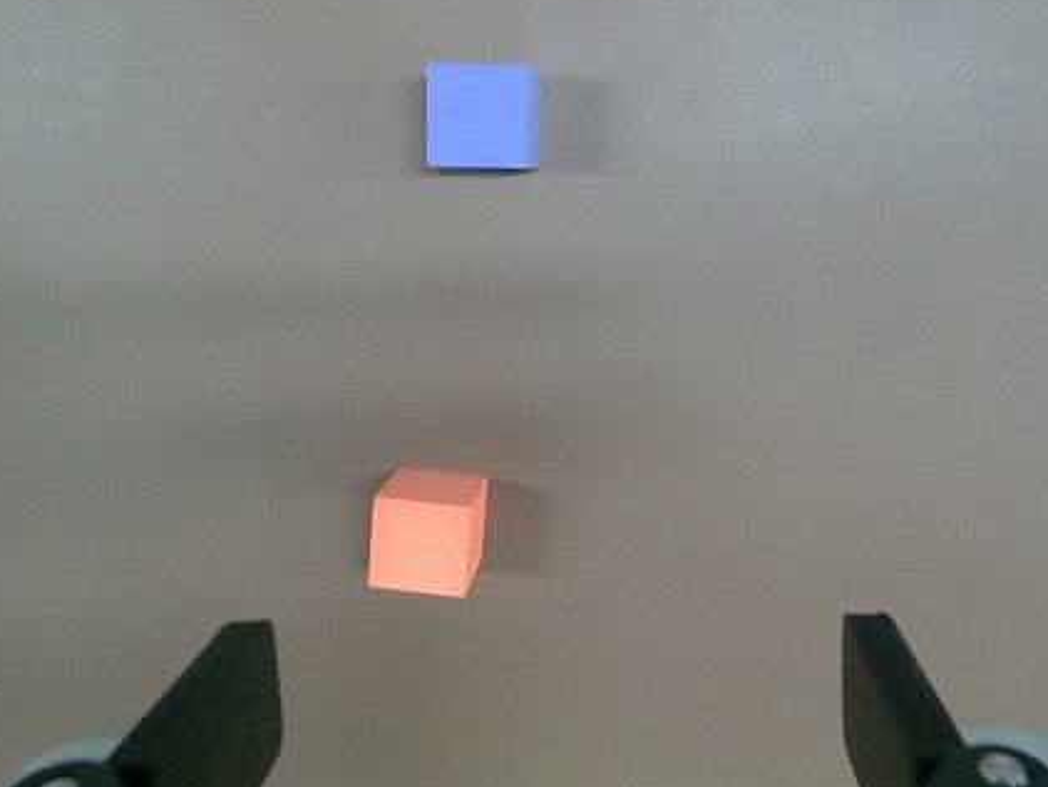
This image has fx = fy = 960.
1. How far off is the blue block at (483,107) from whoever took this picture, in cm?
roughly 55.9 centimeters
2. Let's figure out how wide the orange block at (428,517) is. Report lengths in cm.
roughly 6.9 centimeters
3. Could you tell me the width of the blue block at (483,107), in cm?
roughly 6.4 centimeters
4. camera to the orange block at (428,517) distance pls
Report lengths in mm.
roughly 599 millimeters
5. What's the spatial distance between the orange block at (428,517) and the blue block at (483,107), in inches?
roughly 10.0 inches
